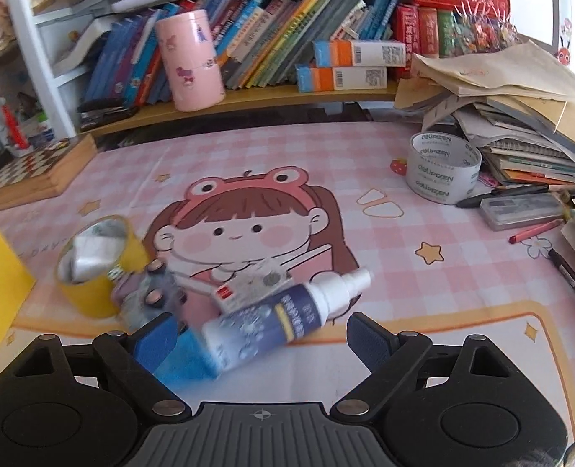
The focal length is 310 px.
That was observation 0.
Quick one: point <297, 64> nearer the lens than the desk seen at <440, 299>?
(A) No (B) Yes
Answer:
A
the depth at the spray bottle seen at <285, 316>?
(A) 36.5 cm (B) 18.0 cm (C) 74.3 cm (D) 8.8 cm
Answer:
B
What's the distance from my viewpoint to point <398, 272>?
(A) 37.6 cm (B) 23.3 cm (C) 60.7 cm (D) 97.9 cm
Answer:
B
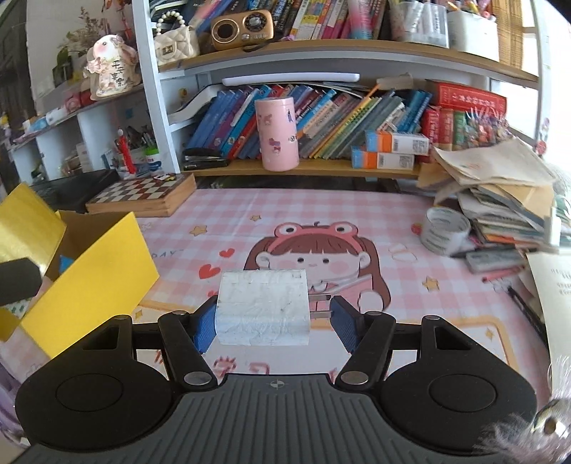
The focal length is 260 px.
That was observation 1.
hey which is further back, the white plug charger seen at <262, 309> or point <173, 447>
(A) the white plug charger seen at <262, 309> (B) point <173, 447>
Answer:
A
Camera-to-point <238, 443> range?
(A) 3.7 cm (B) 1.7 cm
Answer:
A
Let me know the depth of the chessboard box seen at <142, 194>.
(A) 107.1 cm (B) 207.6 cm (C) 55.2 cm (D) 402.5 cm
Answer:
C
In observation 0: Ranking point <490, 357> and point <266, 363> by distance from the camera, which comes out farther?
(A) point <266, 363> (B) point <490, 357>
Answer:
A
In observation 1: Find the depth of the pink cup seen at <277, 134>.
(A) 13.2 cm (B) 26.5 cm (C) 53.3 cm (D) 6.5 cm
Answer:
C
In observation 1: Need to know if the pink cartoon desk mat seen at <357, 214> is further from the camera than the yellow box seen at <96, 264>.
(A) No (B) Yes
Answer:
B
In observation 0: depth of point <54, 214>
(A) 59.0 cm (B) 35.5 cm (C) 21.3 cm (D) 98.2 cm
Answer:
B
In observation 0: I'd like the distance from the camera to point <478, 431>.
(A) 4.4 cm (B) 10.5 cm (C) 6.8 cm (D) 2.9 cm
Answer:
A
